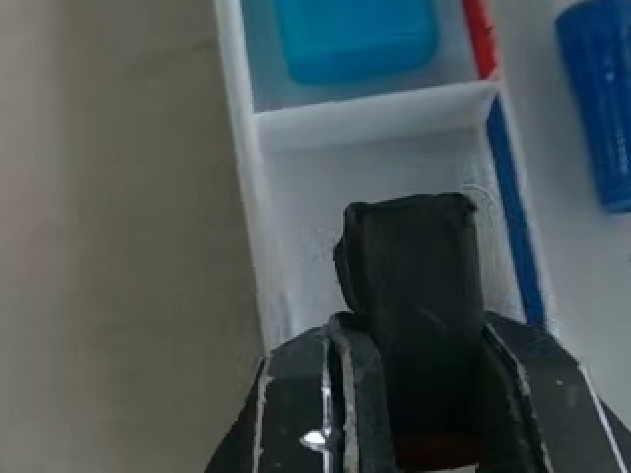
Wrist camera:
**Question:** Estimate how far from the lens the spot at (x=617, y=447) is. Use a full sentence.
**Answer:** The camera sees the spot at (x=617, y=447) at a depth of 68 mm.

**Question:** Find the distance between the spot at (x=383, y=9) and the camera. Use a full sentence.
**Answer:** The camera is separated from the spot at (x=383, y=9) by 126 mm.

**Question:** How big is the depth gap between the spot at (x=163, y=399) and the spot at (x=275, y=359)? Use a full sentence.
**Answer:** The additional distance from the camera to the spot at (x=163, y=399), beyond the spot at (x=275, y=359), is 42 mm.

**Question:** Depth check: which is nearer the camera, the spot at (x=333, y=29) or the spot at (x=403, y=215)? Use a full sentence.
**Answer:** Depth-wise, of the spot at (x=333, y=29) and the spot at (x=403, y=215), the nearer is the spot at (x=403, y=215).

